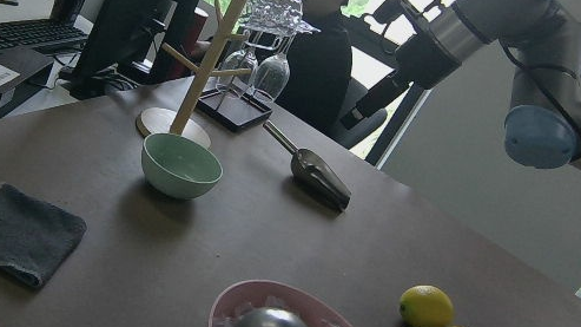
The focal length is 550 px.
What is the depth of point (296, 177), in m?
1.089
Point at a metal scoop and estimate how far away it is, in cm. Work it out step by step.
Location: (309, 169)
Opposite edges: (264, 125), (346, 204)
Span in pixels = √((346 − 264)² + (204 − 125)²) = 114 px
Real span ≈ 23.0 cm
Distance from the camera = focal length × real span / span in pixels = 550 × 23.0 / 114 = 111.0 cm
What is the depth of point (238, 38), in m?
0.907
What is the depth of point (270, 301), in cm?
60.5
